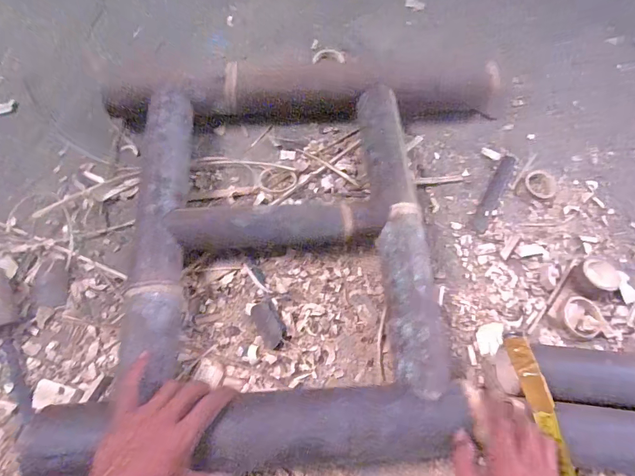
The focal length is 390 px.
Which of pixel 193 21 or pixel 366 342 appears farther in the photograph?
pixel 193 21

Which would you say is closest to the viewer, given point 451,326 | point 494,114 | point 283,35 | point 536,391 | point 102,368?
point 536,391

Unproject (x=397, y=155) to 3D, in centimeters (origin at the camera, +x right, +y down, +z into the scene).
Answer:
(11.8, -12.2, 57.5)

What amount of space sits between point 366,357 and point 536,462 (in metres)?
0.22

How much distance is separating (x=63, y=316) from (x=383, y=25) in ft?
2.51

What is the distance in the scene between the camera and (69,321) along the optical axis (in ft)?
1.68

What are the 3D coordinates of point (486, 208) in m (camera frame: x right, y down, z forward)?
(0.271, -0.047, 0.627)

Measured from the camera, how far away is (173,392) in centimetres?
40.9

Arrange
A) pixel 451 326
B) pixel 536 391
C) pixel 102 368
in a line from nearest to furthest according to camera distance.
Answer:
pixel 536 391 < pixel 102 368 < pixel 451 326

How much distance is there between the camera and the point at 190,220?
20.17 inches

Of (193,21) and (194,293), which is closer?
(194,293)

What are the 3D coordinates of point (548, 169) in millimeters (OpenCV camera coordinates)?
(395, -117, 672)

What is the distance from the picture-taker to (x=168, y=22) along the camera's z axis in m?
0.74

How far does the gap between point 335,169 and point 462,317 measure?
295 millimetres

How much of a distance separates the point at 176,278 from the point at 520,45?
2.593ft

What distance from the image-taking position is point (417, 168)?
65.7 cm

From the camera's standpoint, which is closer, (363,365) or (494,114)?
(363,365)

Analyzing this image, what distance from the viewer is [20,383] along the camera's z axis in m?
0.48

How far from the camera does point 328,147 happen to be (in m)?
0.65

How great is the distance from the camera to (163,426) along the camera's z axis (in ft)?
1.25

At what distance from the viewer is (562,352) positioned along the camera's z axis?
52.7 centimetres

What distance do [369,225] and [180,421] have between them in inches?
12.74

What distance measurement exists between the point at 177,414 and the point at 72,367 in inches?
7.86
